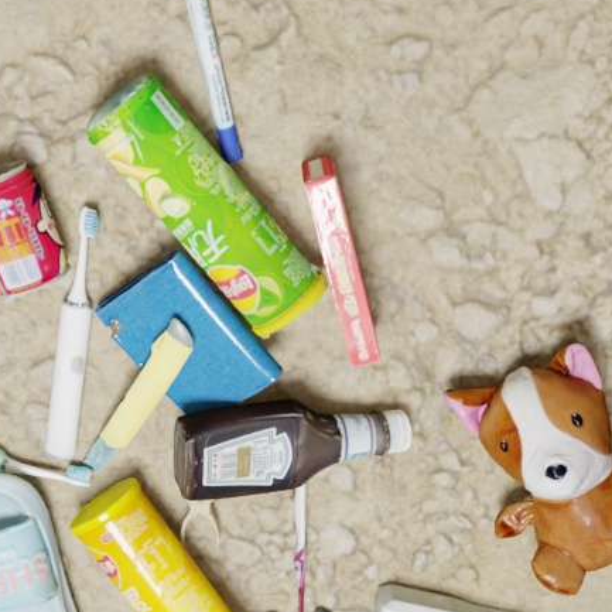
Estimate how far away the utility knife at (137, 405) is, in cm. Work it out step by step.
Edges: (184, 323), (95, 473)
True size across the line of sight ≈ 14.4 cm
Size in pixels = √((184 − 95)² + (473 − 323)²) = 174 px
Focal length ≈ 1300 px
Depth = focal length × true size / size in pixels = 1300 × 14.4 / 174 = 107.6 cm
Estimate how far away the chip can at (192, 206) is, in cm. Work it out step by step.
Edges: (112, 94), (300, 315)
True size across the line of sight ≈ 22.4 cm
Size in pixels = √((300 − 112)² + (315 − 94)²) = 290 px
Depth = focal length × true size / size in pixels = 1300 × 22.4 / 290 = 100.4 cm
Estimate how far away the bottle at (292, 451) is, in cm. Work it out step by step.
Edges: (173, 458), (411, 428)
True size across the line of sight ≈ 19.7 cm
Size in pixels = √((411 − 173)² + (458 − 428)²) = 240 px
Depth = focal length × true size / size in pixels = 1300 × 19.7 / 240 = 106.7 cm
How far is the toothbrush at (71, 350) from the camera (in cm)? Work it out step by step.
Edges: (87, 204), (58, 463)
True size across the line of sight ≈ 21.7 cm
Size in pixels = √((87 − 58)² + (463 − 204)²) = 261 px
Depth = focal length × true size / size in pixels = 1300 × 21.7 / 261 = 108.1 cm
